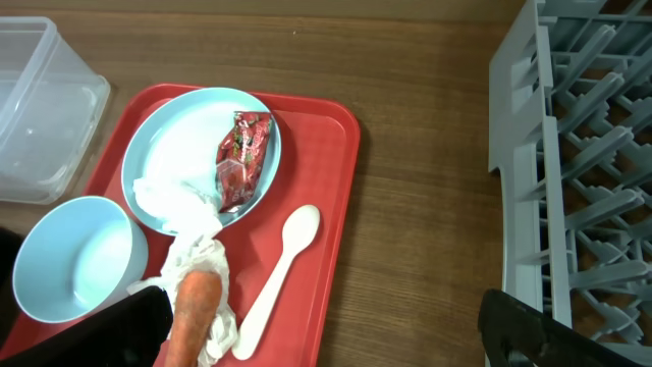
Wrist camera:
Q1. How far is the spot at pixel [462, 342] from where the picture was taken (cm)? Number only.
A1. 28.6

Q2. How much distance separates the camera from the spot at pixel [498, 350] (cm)? Number only.
A2. 8.5

Q3. Camera distance of the spot at pixel [317, 66] (cm)? Number only.
A3. 42.4

Q4. Calculate the distance from the spot at pixel [498, 350] to the spot at pixel [499, 34]. Answer in cm. Number only.
A4. 43.7

Q5. Not the pixel distance, the real one: how far is the spot at pixel [462, 342] from the spot at pixel [297, 329] (cm)? Number only.
A5. 14.5

Q6. depth of the spot at pixel [499, 34] relative to the spot at pixel [297, 329], how much more
Answer in cm. Number only.
A6. 11.0

Q7. What depth does the camera see the spot at pixel [32, 289] at (cm)? Number only.
A7. 31.5

